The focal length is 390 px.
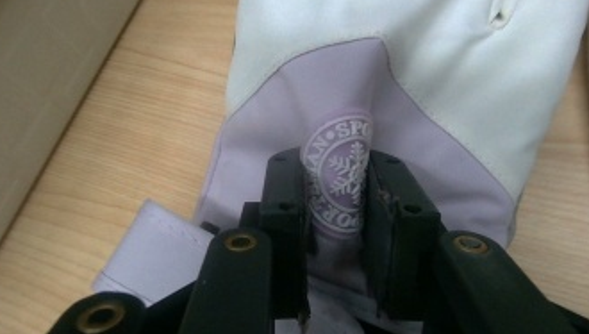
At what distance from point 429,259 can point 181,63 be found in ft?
0.639

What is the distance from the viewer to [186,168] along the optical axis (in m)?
0.197

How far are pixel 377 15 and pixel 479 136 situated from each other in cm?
4.2

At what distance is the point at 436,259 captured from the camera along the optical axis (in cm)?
7.0

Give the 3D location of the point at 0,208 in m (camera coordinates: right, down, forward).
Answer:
(-0.149, 0.021, 0.195)

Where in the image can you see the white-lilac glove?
(398, 86)

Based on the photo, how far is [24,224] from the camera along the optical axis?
0.673ft

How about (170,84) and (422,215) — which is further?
(170,84)

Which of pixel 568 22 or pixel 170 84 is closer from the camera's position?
pixel 568 22

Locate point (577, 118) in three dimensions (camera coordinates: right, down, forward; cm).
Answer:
(12.0, -2.1, 16.4)

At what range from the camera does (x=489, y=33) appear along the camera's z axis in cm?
9.7

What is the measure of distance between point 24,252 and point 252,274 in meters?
0.193

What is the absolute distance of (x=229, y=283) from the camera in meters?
0.059

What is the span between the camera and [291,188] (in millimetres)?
82

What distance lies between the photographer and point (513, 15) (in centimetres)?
9.7

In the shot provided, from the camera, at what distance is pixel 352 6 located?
89 millimetres

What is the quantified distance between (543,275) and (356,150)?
106 mm

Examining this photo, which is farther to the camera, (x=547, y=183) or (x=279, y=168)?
(x=547, y=183)
